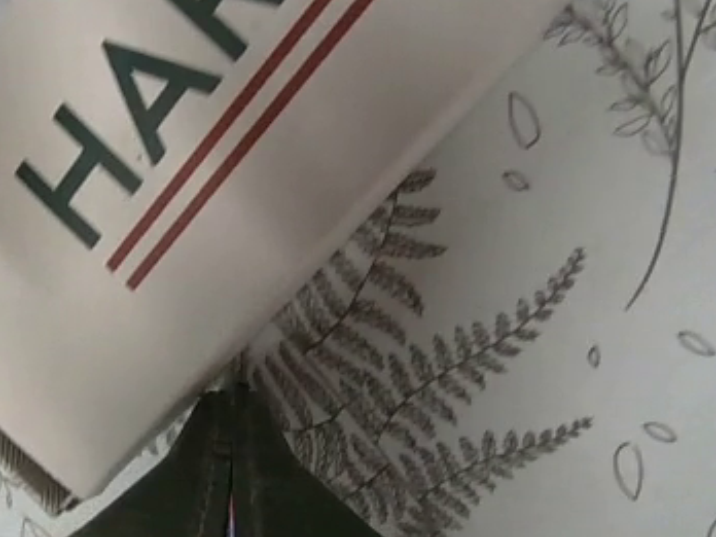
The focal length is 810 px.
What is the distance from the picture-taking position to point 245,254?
108 millimetres

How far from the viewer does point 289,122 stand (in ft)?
0.336

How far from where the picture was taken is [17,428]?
12.0 centimetres

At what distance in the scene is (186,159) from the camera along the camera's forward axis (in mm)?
106

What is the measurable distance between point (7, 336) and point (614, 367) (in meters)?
0.096

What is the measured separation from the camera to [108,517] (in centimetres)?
8.4

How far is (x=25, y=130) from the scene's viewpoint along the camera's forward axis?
4.32 inches

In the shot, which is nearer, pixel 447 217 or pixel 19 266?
pixel 19 266

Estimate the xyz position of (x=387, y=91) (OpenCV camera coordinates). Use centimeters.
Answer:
(0.3, -2.1, 10.0)

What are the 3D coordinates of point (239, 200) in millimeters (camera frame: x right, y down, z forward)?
(-16, -9, 106)

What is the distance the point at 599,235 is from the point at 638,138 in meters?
0.015

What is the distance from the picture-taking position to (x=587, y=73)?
0.128 meters

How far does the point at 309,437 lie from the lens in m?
0.149

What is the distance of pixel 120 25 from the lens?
10.4 centimetres

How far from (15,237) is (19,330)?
0.014 metres

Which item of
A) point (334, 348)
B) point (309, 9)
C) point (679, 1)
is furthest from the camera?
point (334, 348)

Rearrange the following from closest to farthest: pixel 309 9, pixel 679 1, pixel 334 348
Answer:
pixel 309 9, pixel 679 1, pixel 334 348

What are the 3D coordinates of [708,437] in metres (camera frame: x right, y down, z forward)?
(0.055, 0.027, 0.135)

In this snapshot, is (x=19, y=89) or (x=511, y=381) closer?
(x=19, y=89)

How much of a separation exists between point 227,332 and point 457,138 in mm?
50

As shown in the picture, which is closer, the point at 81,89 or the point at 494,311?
the point at 81,89

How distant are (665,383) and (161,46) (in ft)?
0.305

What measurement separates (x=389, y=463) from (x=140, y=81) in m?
0.081
